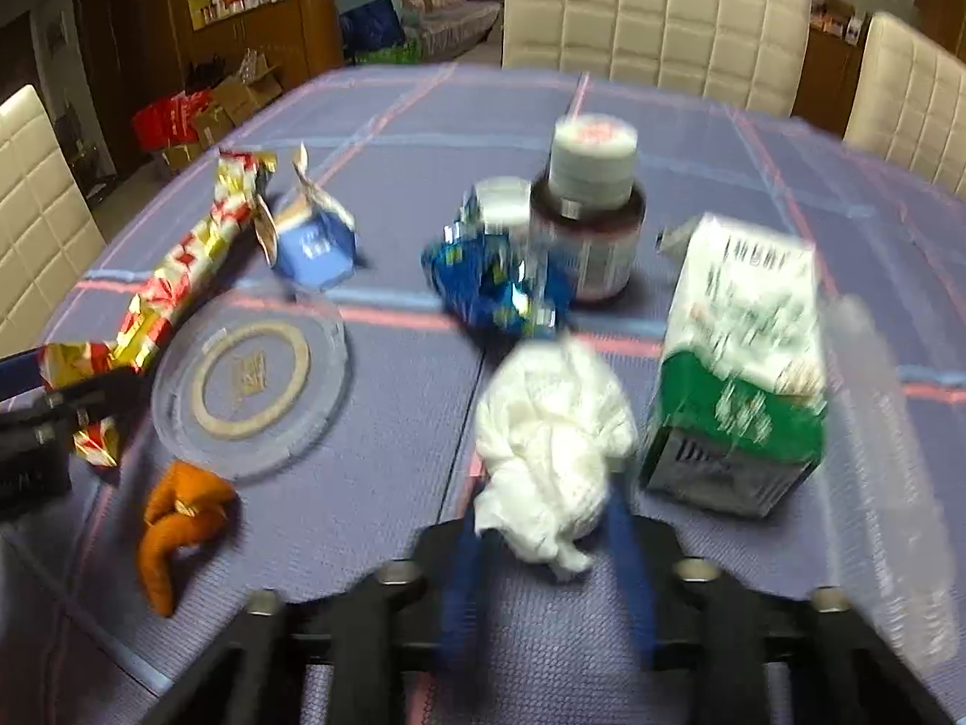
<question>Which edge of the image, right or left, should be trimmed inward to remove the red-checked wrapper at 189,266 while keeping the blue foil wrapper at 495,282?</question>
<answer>left</answer>
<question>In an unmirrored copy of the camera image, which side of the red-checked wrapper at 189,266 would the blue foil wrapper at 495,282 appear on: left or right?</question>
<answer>right</answer>
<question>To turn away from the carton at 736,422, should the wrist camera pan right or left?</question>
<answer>left</answer>
